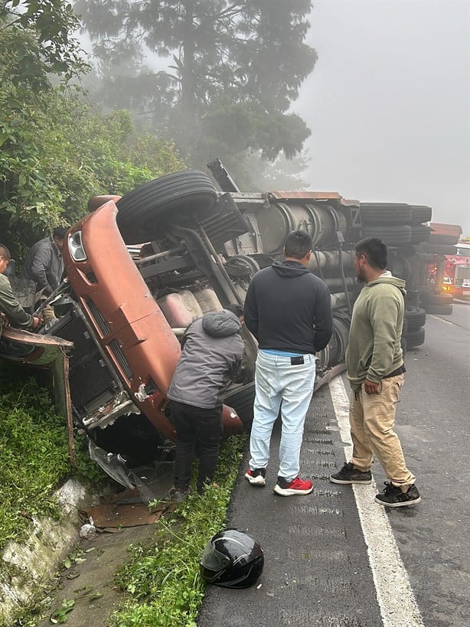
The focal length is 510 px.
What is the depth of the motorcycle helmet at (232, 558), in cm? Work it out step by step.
Opposite edges: (200, 558), (264, 558)
True size ~ 29.5 cm
Size in the image = 264 - 200 = 64 px
Distance from the camera = focal length * true size / size in the image = 510 * 29.5 / 64 = 235.1 cm
